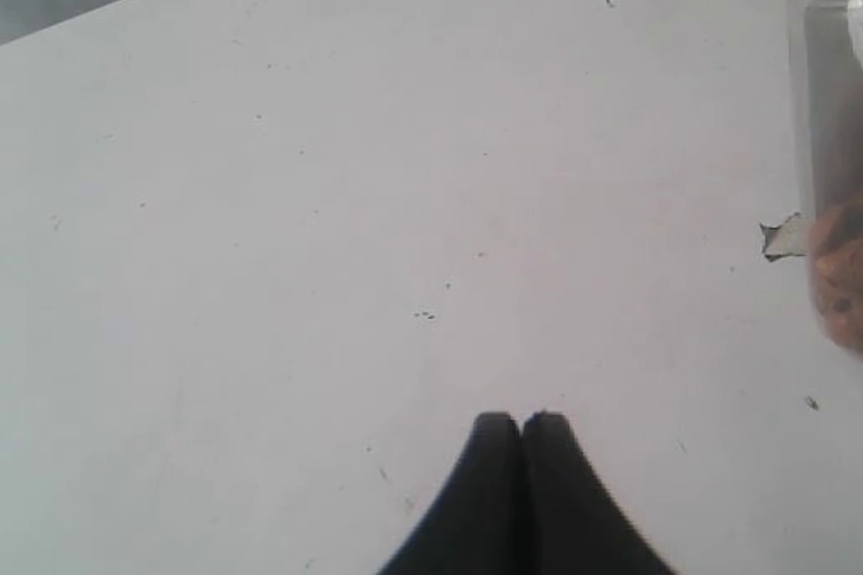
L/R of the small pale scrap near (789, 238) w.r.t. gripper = right
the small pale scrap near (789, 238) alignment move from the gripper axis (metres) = right by 0.100; down by 0.029
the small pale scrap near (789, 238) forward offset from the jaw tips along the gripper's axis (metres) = 0.184
